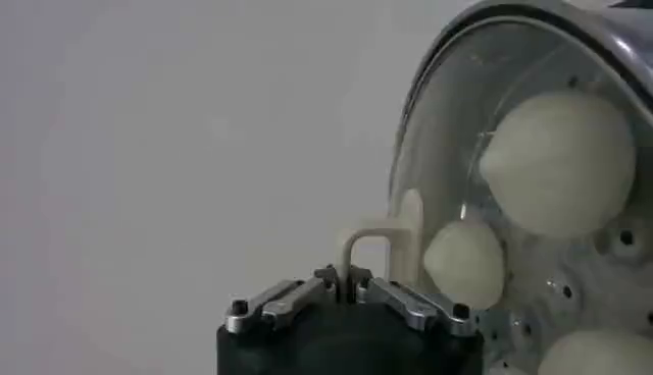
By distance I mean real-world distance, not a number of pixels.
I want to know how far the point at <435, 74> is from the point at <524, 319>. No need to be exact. Straight line: 0.18 m.
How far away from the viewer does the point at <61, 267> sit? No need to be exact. Roughly 0.48 m from the viewpoint.
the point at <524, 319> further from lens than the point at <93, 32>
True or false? False.
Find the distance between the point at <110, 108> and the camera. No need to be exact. 0.44 m.
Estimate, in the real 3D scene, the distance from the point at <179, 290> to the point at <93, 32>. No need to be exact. The distance is about 0.37 m.
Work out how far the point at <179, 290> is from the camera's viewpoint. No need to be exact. The camera is 0.51 m from the point at <179, 290>.
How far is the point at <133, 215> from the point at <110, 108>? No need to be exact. Close to 0.15 m.
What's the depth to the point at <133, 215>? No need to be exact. It's about 0.48 m away.
